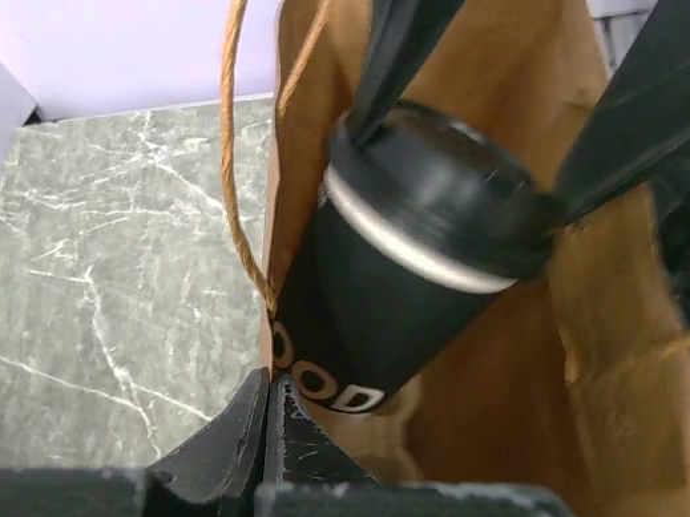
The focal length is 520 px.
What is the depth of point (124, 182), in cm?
66.2
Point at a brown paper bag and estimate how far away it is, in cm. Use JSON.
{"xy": [572, 392], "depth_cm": 19.7}
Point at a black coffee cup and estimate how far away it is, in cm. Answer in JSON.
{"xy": [427, 222], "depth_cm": 15.1}
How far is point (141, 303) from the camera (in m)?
0.584
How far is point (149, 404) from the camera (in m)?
0.533
